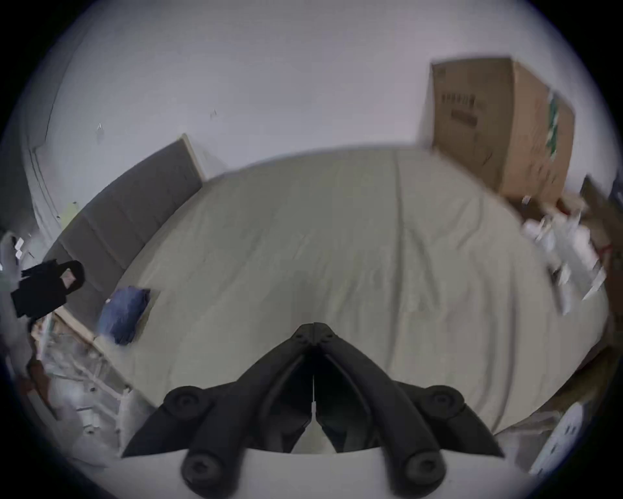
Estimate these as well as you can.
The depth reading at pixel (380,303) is 28 centimetres.
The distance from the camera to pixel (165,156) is 74 centimetres.
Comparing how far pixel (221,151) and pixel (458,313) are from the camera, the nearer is pixel (458,313).
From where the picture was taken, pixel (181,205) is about 90 centimetres away.
